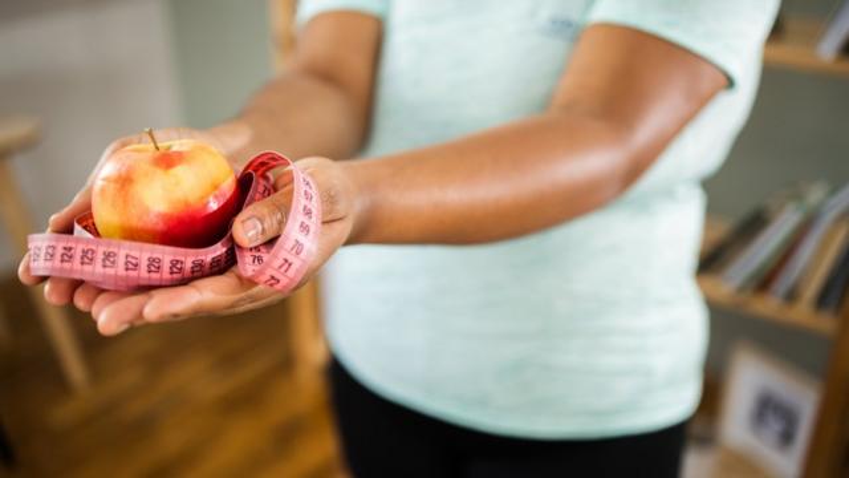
Question: Before I go further, how long is the red apple located at column 166, row 194 (cm)? Reply in plain English.
Answer: It's about 7.3 cm long.

